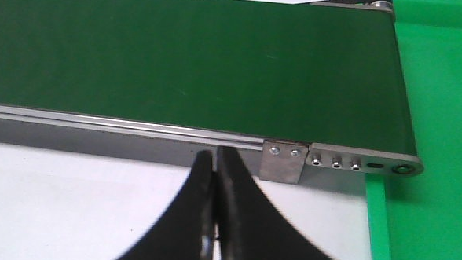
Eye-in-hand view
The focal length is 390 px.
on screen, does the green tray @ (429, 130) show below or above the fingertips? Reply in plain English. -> In the image, the green tray @ (429, 130) is above the fingertips.
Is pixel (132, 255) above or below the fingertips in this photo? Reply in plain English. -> Pixel (132, 255) appears below the fingertips in the photo.
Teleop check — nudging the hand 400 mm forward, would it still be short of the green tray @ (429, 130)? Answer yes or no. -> no
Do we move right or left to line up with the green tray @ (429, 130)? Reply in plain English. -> In the photo, the green tray @ (429, 130) is found to the right of the gripper.
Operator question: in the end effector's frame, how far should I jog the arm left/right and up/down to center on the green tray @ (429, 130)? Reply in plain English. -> The alignment correction needed for the green tray @ (429, 130) in gripper coordinates is 194 mm to the right and 105 mm down.
